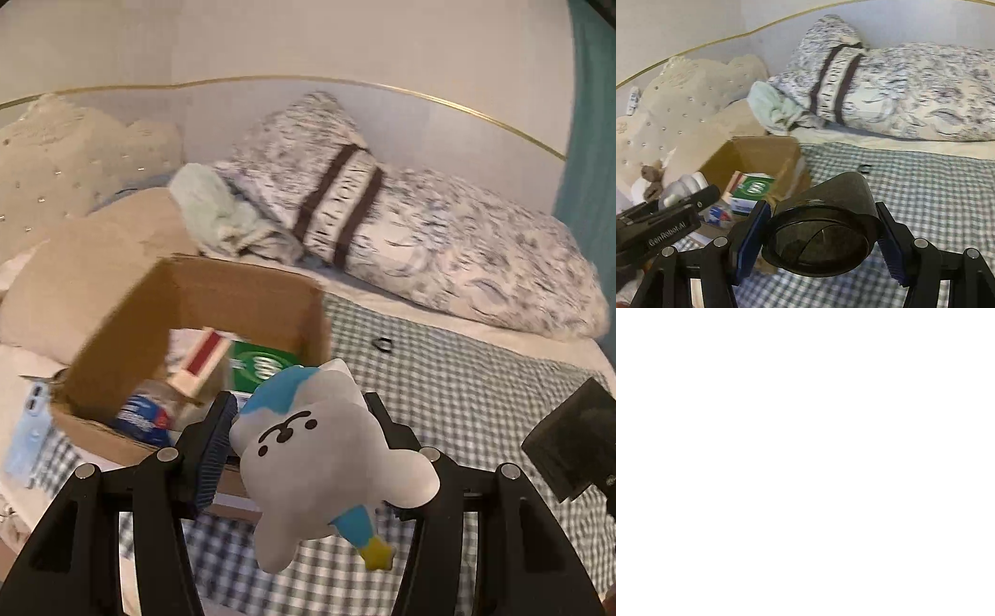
### what depth is the dark cup at pixel <831, 216> at
Use inches. No need to be exact.
Approximately 4 inches.

### From where the camera stands, is the surface at <908, 37> or the surface at <774, 108> closer?
The closer one is the surface at <774, 108>.

### From the camera, how far is the surface at <886, 17> in inches? No need to be exact.
Estimated at 36 inches.

### Where along the depth axis is the surface at <707, 86>, counting from the camera in inches? No need to be exact.
Roughly 49 inches.

### Can you tell if the surface at <889, 33> is more than 20 inches away from the camera? Write 1 for yes and 0 for no.
1

### What is the depth value of the surface at <868, 270> in inches? No need to be exact.
About 11 inches from the camera.

### Estimate depth: the surface at <960, 149>. Use inches. No need to be exact.
Roughly 17 inches from the viewpoint.

### Between the surface at <707, 86> and the dark cup at pixel <831, 216>, what's the distance in inches? No need to be exact.
My estimate is 58 inches.

